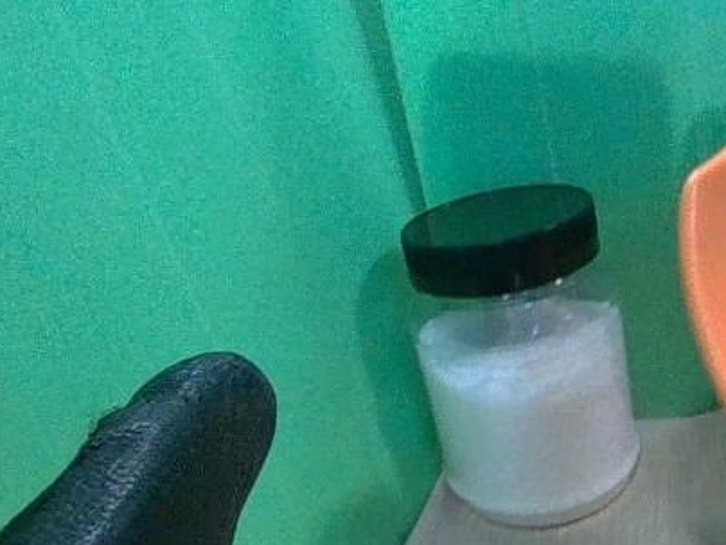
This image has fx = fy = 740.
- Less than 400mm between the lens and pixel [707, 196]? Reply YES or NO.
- YES
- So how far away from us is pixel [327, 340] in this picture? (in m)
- 0.342m, roughly.
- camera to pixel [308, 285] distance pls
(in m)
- Estimated at 0.333m.
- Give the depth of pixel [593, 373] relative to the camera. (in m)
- Close to 0.348m.
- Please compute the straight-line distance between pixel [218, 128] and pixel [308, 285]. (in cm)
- 7.8cm
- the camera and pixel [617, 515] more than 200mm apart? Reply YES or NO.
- YES
